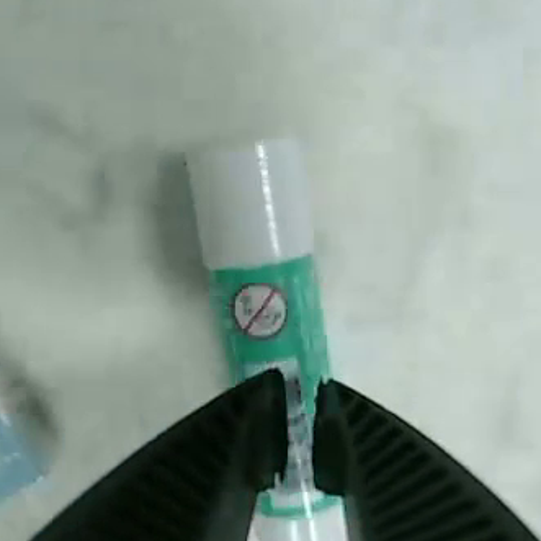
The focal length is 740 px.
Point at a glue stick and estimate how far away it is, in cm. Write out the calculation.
Pixel: (250, 185)
Edge pixels: (230, 366), (327, 350)
Size in the image = √((327 − 230)² + (366 − 350)²) = 98 px
Physical size ≈ 2.0 cm
Distance from the camera = focal length × physical size / size in the image = 740 × 2.0 / 98 = 15.1 cm
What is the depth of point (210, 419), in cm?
12.1
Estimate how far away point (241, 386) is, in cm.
12.9
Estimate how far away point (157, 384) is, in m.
0.160
